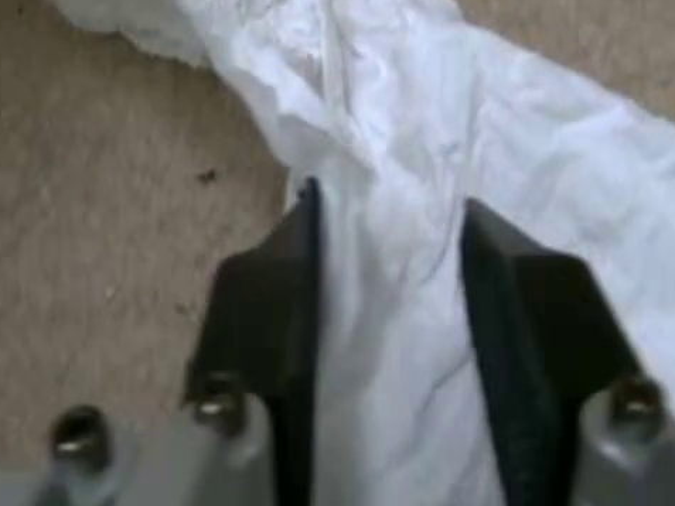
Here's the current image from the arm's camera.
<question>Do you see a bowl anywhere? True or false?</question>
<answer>false</answer>
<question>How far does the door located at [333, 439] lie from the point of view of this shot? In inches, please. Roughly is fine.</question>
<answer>I'd need a view that shows the door, and this one doesn't.</answer>
<question>Please estimate how far the spot at pixel [228, 212] lies from the spot at pixel [466, 112]. In inches, please. Roughly is fine.</question>
<answer>about 2 in</answer>
<question>What's the camera depth reading for the spot at pixel [633, 38]? In inches, please. Roughly is fine.</question>
<answer>about 7 in</answer>
